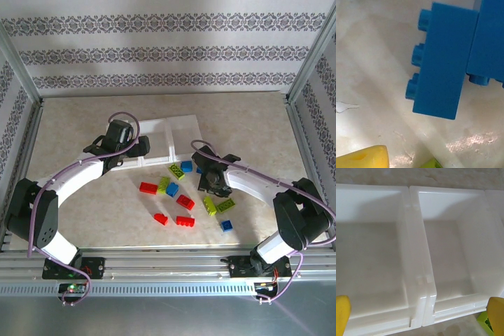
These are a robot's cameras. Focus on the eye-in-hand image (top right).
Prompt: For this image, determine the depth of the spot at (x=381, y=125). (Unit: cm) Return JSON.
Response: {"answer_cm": 13.9}

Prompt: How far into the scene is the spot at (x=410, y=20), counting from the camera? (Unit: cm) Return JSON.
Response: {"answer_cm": 12.2}

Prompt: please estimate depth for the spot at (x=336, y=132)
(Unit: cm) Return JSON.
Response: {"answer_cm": 14.3}

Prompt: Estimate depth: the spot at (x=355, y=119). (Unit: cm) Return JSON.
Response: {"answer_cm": 14.0}

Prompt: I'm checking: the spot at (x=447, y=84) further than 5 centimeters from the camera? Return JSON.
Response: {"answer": true}

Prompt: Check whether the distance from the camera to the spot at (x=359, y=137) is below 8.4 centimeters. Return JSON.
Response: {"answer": false}

